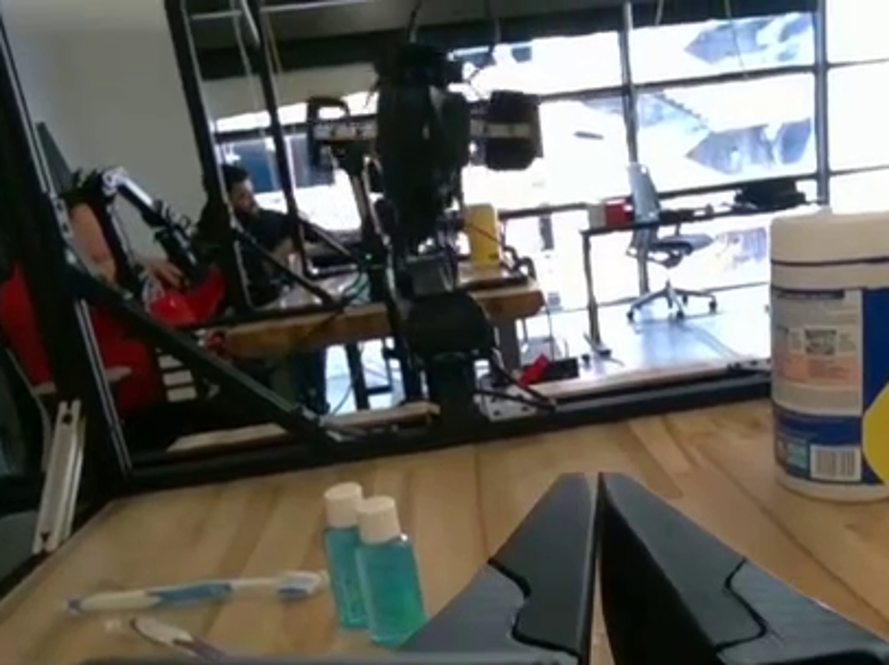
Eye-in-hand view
<question>If a tool sits on the left side of the white cap at 344,495 in the camera's view and pushes it sideways, will the white cap at 344,495 move away from the gripper?</question>
<answer>no</answer>
<question>To extend this photo's scene beyond the gripper, continuing away from the white-capped blue bottle at 388,550, should I add canvas on the left or right edge?</question>
<answer>right</answer>
